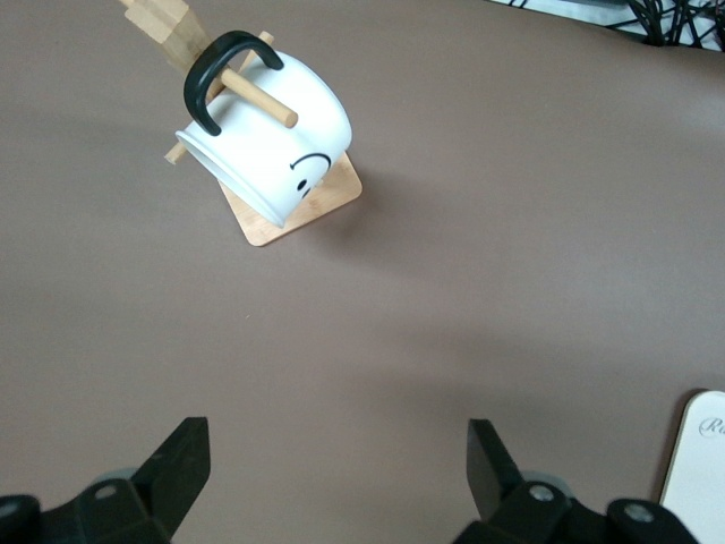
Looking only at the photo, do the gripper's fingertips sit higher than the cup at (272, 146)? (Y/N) N.
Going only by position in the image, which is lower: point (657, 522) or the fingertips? Point (657, 522) is lower in the image.
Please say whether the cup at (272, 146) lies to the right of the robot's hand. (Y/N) N
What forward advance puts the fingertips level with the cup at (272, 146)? Around 0.117 meters forward.
